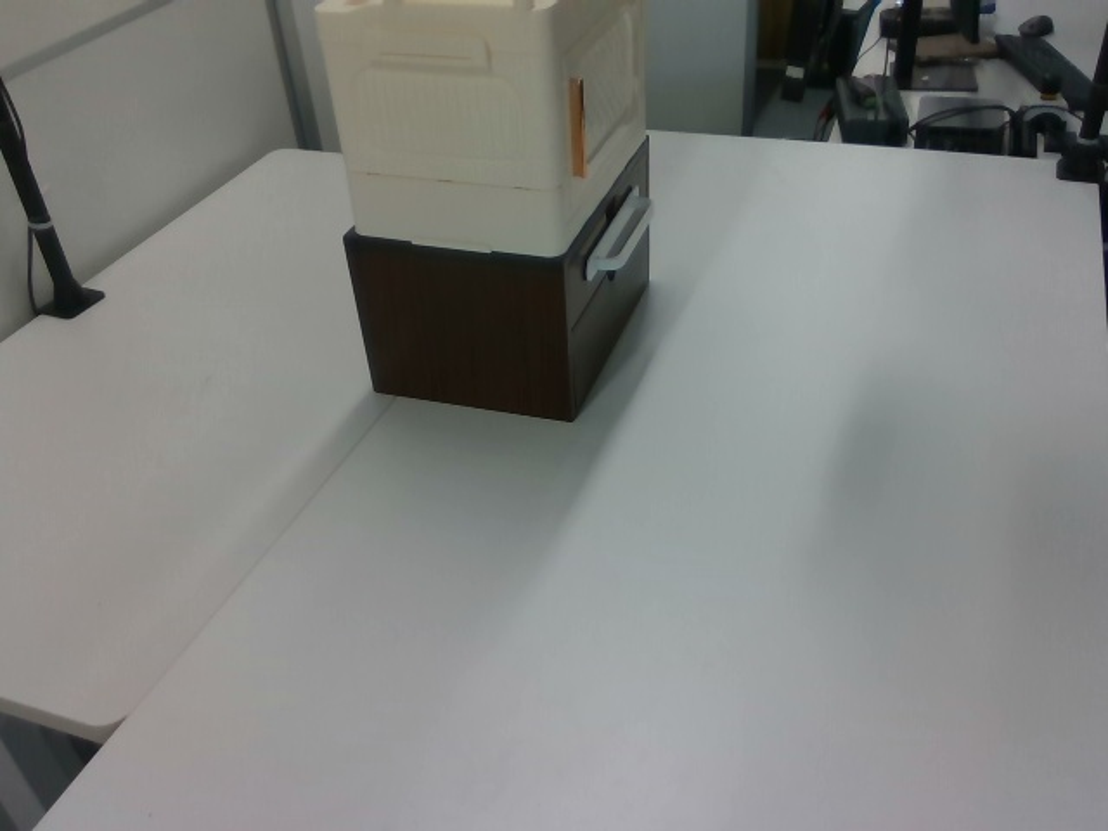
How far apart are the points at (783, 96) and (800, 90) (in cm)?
1.8
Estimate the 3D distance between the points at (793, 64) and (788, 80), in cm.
1.7
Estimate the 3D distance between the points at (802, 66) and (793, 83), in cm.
2.0
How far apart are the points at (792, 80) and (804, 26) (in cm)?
5.8
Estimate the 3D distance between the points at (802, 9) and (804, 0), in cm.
0.7
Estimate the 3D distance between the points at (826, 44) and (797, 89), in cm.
10.1
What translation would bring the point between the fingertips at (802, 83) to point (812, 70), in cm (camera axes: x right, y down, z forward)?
1.8, -2.4, 3.1
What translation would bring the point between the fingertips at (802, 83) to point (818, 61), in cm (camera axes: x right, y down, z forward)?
2.2, -3.1, 2.4
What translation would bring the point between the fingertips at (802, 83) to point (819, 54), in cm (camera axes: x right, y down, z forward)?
2.2, -3.6, 1.9
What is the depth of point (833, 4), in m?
1.000
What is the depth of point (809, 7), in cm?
96.5
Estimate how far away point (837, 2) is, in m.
0.999
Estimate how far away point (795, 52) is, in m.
0.989
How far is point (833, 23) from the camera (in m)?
1.060
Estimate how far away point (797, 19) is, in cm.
97.3
